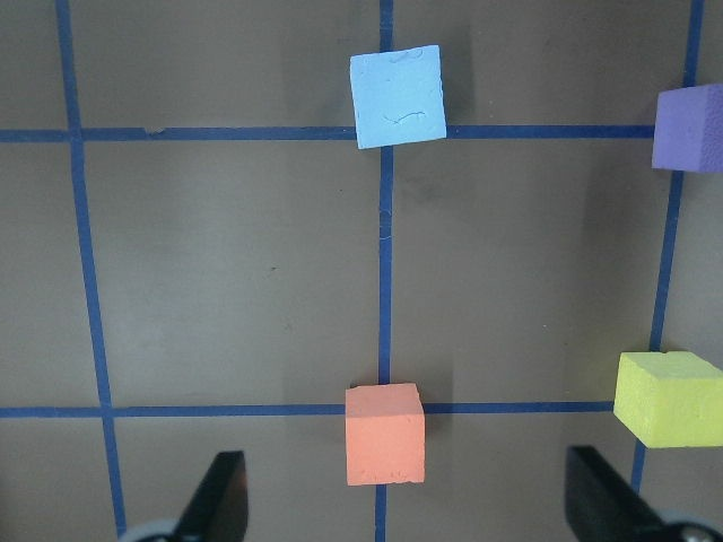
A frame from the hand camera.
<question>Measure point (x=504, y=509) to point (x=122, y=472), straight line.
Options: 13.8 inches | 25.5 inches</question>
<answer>13.8 inches</answer>
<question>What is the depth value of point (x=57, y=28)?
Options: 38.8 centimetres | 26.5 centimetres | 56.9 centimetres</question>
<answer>38.8 centimetres</answer>
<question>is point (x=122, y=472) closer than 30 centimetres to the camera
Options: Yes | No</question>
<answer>No</answer>
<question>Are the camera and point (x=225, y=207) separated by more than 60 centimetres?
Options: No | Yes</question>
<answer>No</answer>
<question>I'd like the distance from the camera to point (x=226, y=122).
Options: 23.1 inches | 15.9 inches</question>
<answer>15.9 inches</answer>
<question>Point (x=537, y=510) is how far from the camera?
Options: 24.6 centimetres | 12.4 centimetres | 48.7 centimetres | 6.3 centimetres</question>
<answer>48.7 centimetres</answer>
